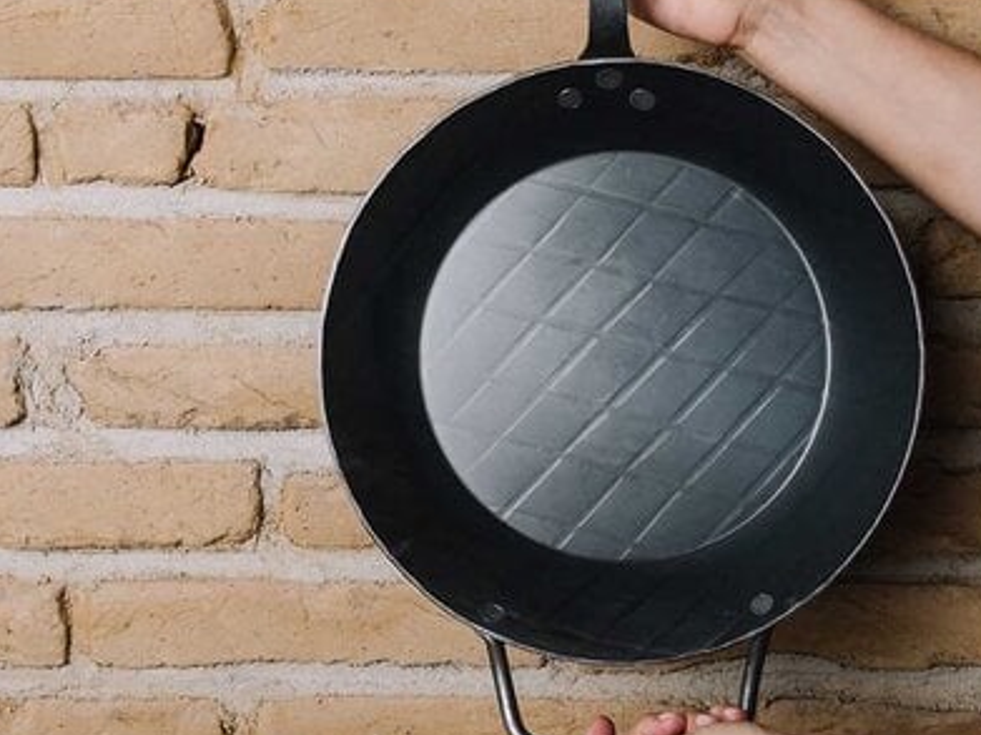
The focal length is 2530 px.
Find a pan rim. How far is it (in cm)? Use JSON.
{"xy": [904, 287], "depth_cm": 123.0}
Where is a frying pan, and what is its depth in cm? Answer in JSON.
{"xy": [623, 332], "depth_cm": 124.9}
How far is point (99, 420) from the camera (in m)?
1.295
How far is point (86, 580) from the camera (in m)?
1.306
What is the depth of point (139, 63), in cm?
127.8
